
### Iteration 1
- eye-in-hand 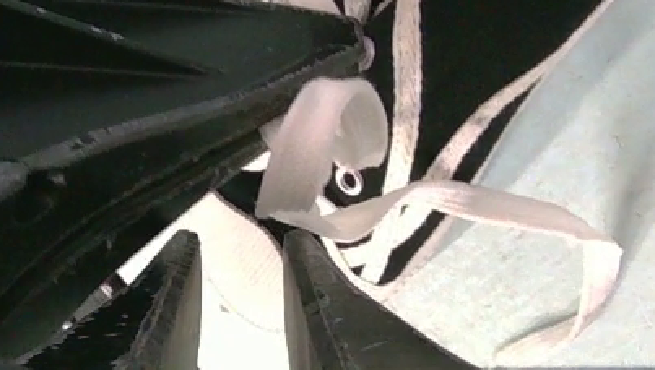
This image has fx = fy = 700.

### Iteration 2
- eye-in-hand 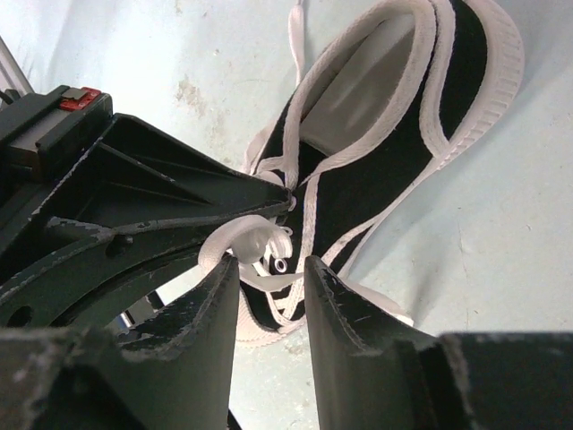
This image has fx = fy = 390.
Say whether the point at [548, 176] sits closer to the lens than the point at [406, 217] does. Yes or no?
Yes
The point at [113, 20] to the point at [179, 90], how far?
4.2 inches
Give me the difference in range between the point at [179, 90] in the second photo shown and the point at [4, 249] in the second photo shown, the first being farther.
8.4 inches
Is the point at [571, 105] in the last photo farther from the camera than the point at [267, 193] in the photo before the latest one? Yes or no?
Yes
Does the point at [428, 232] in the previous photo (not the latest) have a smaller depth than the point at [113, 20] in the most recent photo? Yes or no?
Yes
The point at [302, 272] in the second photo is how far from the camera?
8.0 inches
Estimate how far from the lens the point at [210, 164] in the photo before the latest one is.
5.0 inches
